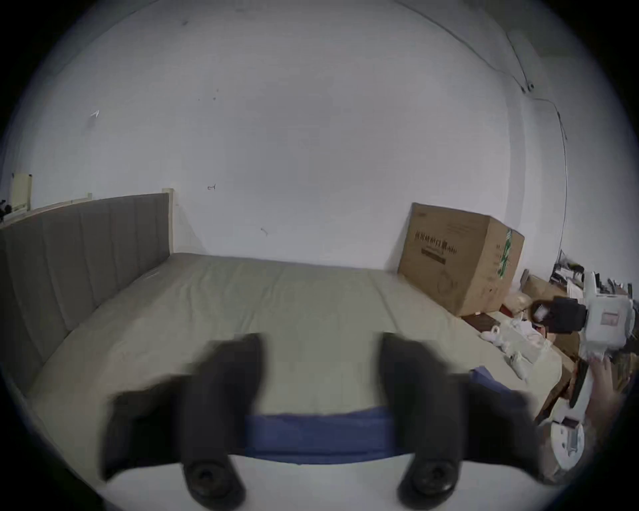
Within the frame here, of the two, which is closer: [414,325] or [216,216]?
[414,325]

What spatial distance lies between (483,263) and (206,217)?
4.799ft

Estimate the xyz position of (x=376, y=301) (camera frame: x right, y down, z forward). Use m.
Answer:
(0.251, 0.197, 0.794)

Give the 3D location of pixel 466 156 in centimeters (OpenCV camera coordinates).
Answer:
(119.9, -81.8, 109.9)

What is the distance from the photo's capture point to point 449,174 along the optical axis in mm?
1133

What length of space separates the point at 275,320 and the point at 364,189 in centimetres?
89.4

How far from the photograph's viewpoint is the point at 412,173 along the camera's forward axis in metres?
1.095

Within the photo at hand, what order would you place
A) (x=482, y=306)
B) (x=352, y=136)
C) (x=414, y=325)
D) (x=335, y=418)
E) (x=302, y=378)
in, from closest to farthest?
(x=335, y=418), (x=302, y=378), (x=414, y=325), (x=482, y=306), (x=352, y=136)

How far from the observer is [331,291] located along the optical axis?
0.823 metres

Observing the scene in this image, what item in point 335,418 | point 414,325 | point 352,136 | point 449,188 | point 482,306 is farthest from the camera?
point 449,188

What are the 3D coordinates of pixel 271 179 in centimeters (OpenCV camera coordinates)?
(-26.8, -42.4, 96.6)

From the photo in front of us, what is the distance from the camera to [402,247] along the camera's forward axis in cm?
125.4

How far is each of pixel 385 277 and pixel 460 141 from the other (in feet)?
4.192

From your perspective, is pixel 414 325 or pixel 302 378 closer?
pixel 302 378

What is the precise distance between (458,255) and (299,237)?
2.875ft

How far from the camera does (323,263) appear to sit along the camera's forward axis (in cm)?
117.3

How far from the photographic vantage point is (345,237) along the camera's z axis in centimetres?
115.0

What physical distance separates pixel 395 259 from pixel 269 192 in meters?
0.938

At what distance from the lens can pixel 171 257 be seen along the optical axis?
858 millimetres

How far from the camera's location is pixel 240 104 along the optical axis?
0.784 m

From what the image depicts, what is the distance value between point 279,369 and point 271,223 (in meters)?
0.818

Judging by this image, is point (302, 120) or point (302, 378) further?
point (302, 120)

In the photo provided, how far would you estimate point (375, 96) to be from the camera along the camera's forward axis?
88.7cm
